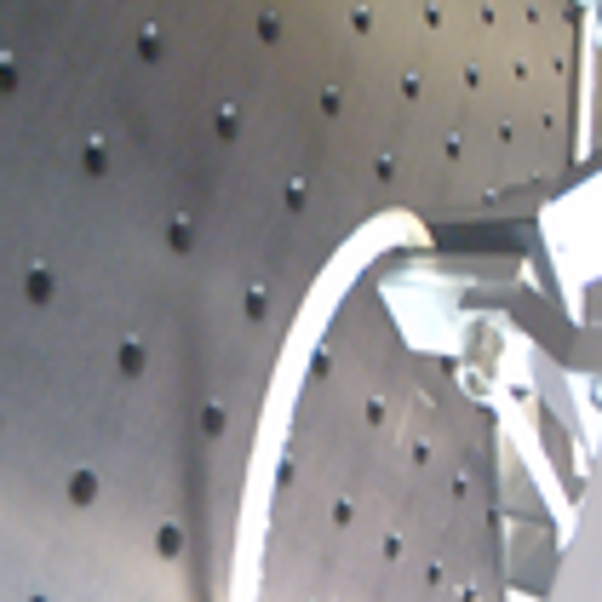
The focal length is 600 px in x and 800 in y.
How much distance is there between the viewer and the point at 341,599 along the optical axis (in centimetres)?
17.4

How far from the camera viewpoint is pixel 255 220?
0.505 ft

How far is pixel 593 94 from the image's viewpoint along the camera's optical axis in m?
0.274

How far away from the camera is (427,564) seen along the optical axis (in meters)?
0.197

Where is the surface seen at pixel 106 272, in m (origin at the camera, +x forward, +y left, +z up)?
(0.130, 0.044, 0.005)

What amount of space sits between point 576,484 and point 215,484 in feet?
0.505

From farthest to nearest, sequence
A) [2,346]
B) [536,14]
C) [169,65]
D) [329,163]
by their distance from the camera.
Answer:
[536,14] > [329,163] > [169,65] > [2,346]

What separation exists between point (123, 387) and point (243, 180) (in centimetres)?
5.0

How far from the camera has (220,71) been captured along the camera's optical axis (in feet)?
0.482

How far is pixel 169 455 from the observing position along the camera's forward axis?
0.458ft

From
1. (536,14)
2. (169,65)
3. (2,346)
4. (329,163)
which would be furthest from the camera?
(536,14)

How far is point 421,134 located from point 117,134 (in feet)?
0.338

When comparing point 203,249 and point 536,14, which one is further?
point 536,14

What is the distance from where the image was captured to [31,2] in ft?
0.384

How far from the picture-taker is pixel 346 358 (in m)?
0.173

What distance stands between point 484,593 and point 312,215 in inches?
5.34

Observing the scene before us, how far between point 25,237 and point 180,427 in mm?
50

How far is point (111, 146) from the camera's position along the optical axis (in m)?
0.130

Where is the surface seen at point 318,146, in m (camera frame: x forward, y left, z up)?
(0.166, -0.005, 0.032)

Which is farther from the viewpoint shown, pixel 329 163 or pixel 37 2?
pixel 329 163

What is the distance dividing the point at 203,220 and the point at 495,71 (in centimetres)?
13.5

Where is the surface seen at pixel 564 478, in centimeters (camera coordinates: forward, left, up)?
(25.6, -12.1, -6.2)

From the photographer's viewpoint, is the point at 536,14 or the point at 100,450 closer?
the point at 100,450
